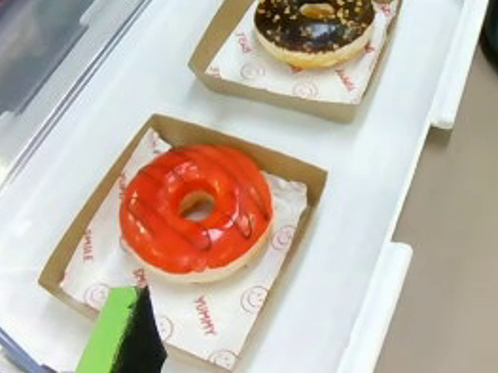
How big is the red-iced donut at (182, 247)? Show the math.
Physical size ~ 9.3 cm
Opposite edges: (120, 213), (271, 213)
Size in pixels = 271 - 120 = 151 px
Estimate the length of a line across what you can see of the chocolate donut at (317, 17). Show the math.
Physical size ~ 9.4 cm
Opposite edges: (254, 20), (373, 20)
Size in pixels = 373 - 254 = 119 px
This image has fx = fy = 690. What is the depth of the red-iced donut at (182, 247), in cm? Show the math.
Depth = focal length * physical size / size in pixels = 690 * 9.3 / 151 = 42.5 cm
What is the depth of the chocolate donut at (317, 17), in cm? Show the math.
Depth = focal length * physical size / size in pixels = 690 * 9.4 / 119 = 54.5 cm
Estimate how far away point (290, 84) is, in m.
0.517
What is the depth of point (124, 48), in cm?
55.5
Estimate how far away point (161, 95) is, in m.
0.518
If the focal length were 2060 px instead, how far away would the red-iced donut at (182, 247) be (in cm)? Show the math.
Depth = focal length * physical size / size in pixels = 2060 * 9.3 / 151 = 126.9 cm
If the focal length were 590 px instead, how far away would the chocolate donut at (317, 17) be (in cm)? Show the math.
Depth = focal length * physical size / size in pixels = 590 * 9.4 / 119 = 46.6 cm
